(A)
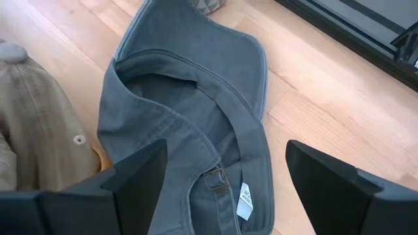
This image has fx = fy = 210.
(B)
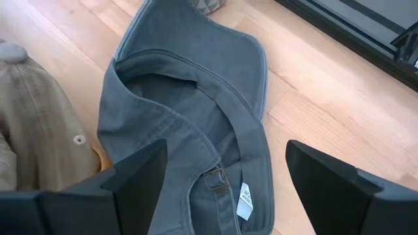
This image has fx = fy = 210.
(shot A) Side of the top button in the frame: left.
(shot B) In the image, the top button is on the left.
